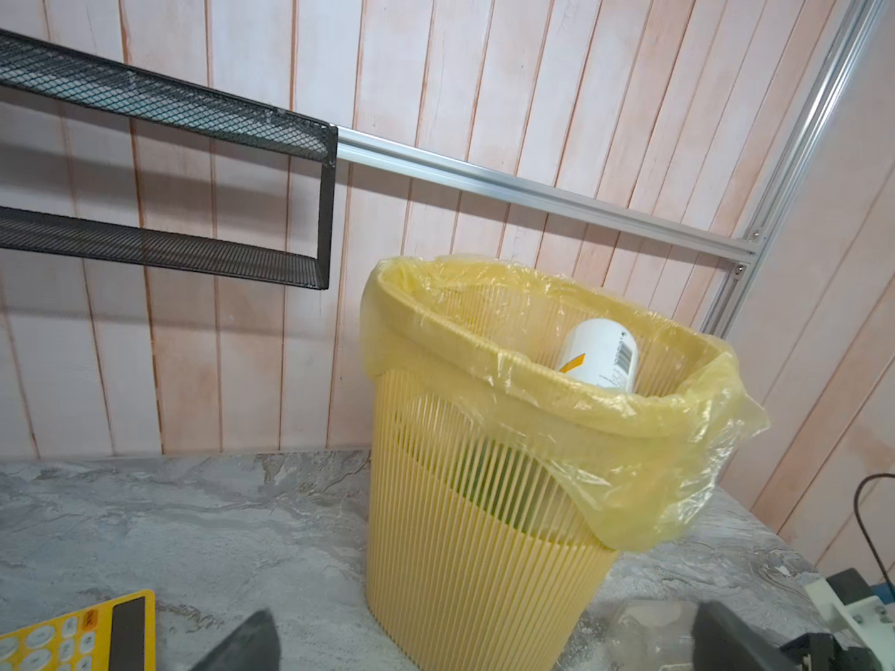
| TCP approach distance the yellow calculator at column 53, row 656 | 0.126 meters |
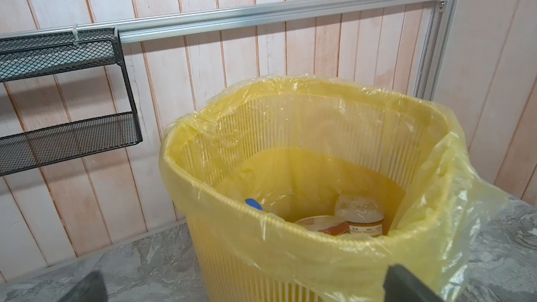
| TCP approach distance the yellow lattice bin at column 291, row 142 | 0.302 meters |
